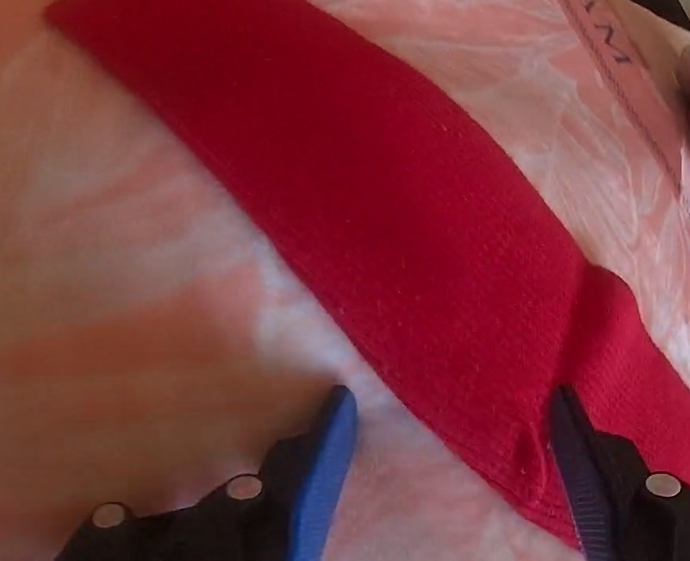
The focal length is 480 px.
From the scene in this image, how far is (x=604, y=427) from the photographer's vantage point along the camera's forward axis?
6.15 inches

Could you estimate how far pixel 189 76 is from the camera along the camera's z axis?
0.389 ft

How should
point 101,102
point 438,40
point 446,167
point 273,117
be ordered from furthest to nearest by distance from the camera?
1. point 438,40
2. point 446,167
3. point 273,117
4. point 101,102

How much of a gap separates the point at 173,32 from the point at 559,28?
9.96 inches

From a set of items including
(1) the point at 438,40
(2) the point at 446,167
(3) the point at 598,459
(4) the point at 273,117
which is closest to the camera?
(3) the point at 598,459

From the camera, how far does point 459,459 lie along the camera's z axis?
0.414 ft

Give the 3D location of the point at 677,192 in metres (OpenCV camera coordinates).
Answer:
(0.223, -0.061, 0.265)

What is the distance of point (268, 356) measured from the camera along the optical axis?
0.11 m

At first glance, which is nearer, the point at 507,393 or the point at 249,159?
the point at 249,159

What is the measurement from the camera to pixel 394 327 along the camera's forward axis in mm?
127

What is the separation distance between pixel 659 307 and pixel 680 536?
0.20 meters

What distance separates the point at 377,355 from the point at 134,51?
10.7 centimetres

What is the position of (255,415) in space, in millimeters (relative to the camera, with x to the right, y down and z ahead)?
(-21, 30, 103)

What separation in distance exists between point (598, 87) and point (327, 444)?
28.1 centimetres

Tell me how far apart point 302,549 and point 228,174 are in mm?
85

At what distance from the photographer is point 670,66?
1.247ft

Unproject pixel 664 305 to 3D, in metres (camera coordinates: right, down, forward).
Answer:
(0.169, 0.015, 0.215)

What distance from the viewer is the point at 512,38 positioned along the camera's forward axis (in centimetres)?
22.3

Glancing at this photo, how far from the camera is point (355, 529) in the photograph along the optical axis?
0.11m

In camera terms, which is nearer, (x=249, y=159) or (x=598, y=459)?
(x=598, y=459)

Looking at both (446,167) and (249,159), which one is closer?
(249,159)

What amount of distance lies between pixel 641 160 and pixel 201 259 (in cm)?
26.6

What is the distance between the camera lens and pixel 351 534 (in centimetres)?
10.5
